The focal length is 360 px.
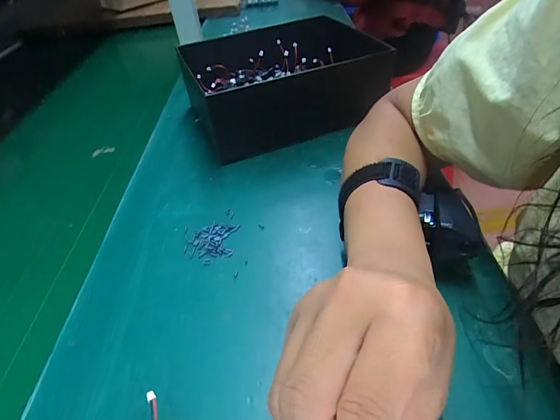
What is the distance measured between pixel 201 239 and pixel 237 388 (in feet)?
0.464

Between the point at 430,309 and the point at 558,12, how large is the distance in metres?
0.193

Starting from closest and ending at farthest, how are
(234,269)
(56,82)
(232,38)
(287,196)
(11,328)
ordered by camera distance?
(234,269) → (287,196) → (232,38) → (11,328) → (56,82)

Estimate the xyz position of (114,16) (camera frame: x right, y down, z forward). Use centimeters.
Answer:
(-45.5, -53.3, 98.5)

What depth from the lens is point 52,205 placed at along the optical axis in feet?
3.572

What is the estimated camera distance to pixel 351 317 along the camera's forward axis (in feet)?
0.411

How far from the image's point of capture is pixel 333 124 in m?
0.493

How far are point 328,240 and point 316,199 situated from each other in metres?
0.059

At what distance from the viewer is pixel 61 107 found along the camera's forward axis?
1.224m

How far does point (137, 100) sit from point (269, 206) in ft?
3.392

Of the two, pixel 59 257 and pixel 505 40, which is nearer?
pixel 505 40

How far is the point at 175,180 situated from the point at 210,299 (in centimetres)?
17.4

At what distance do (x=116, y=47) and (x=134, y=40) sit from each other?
7.6 cm

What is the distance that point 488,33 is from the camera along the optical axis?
0.247m

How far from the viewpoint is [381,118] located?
33.2 cm

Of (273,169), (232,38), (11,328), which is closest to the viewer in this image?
(273,169)

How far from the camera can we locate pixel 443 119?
0.263 m

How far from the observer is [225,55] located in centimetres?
51.7

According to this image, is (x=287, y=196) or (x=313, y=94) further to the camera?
(x=313, y=94)

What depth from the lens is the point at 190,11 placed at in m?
0.610

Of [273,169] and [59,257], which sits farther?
[59,257]

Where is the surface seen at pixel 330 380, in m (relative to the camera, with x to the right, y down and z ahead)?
(0.016, 0.055, 0.115)

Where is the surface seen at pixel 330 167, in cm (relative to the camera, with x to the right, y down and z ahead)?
(5.6, -4.7, 39.7)
